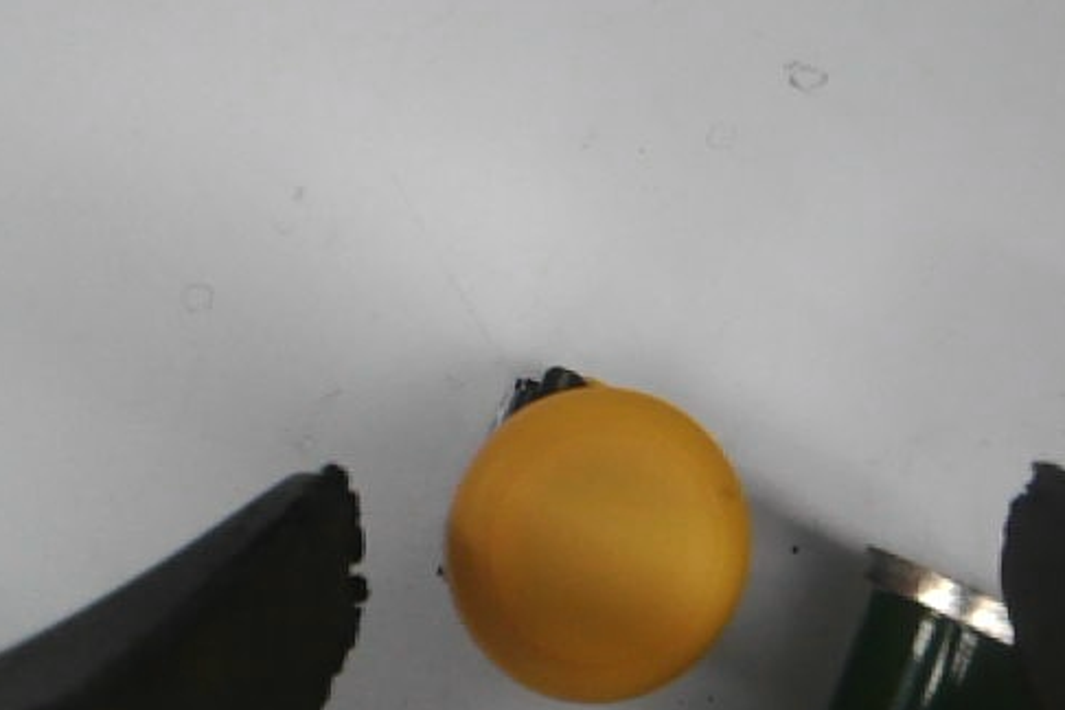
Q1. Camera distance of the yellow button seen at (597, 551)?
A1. About 13.6 cm

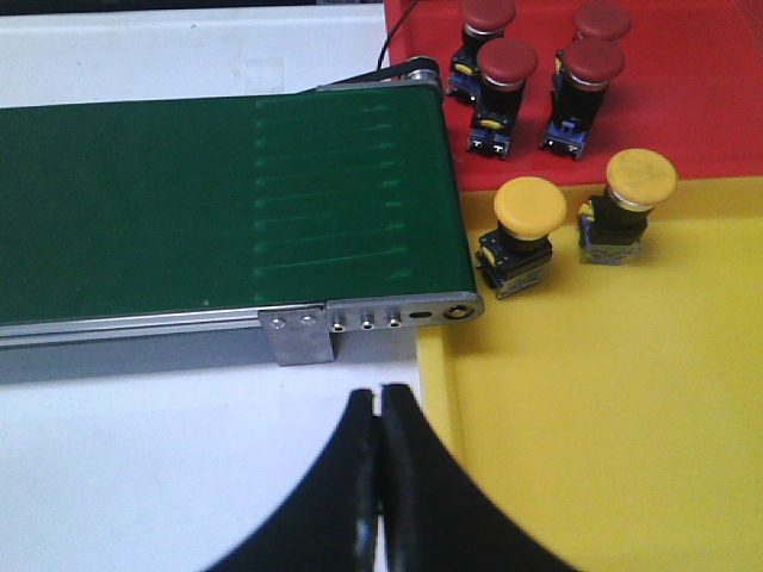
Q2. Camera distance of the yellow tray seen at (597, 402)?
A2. About 33.4 cm

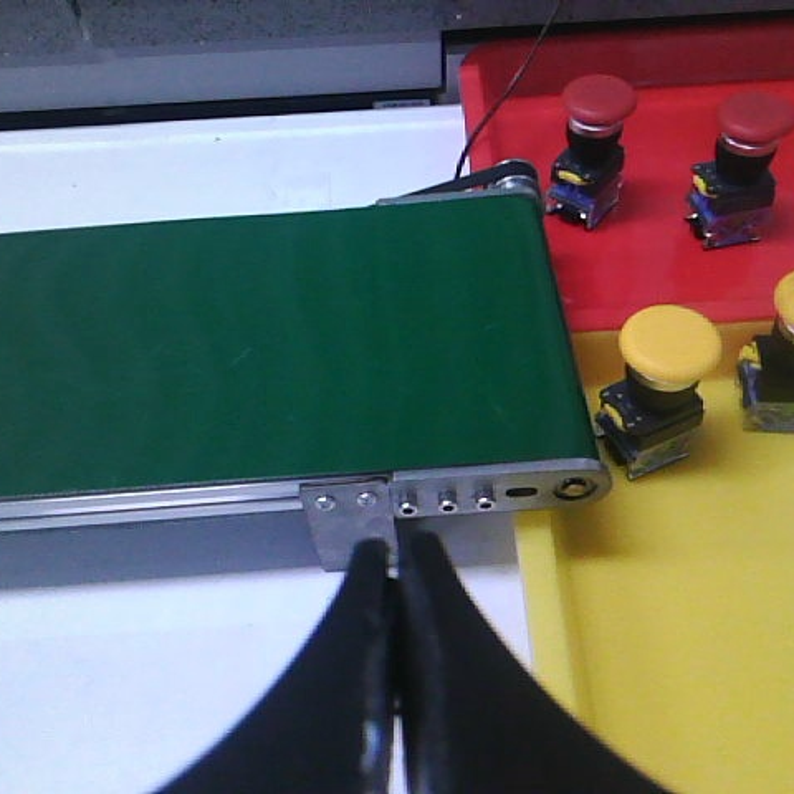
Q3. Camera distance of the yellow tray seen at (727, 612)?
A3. About 32.5 cm

